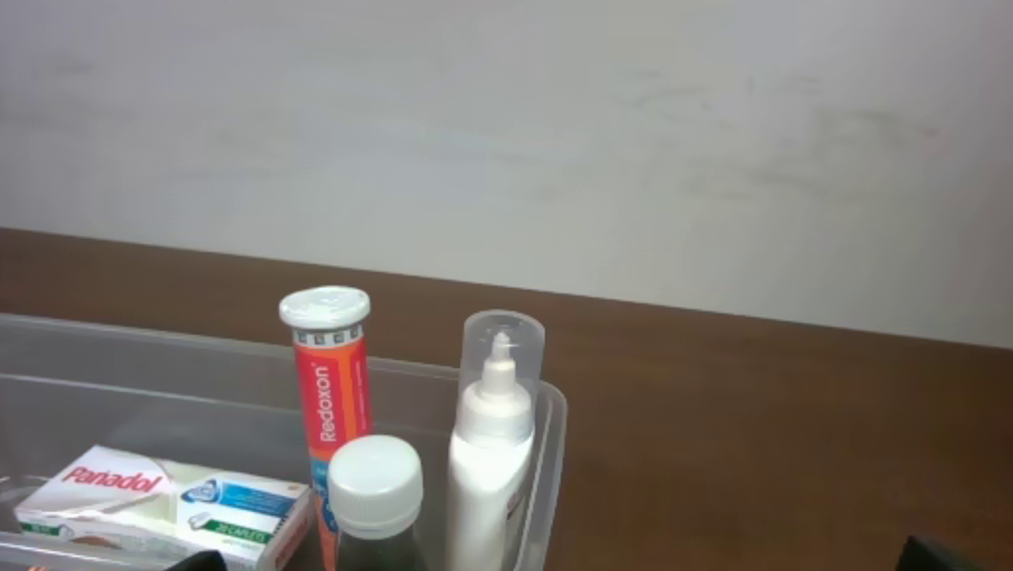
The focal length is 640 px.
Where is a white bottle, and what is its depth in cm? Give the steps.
Position in the image: (490, 445)
Edges: (449, 460), (525, 468)
Size in pixels = sqrt((525 - 449)^2 + (468 - 460)^2) = 76 px
Real size: about 2.9 cm
Depth = focal length * real size / size in pixels = 640 * 2.9 / 76 = 24.4 cm
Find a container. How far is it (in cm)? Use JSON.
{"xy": [36, 386], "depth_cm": 32.5}
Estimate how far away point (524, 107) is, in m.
0.559
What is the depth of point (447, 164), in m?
0.593
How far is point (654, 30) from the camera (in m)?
0.515
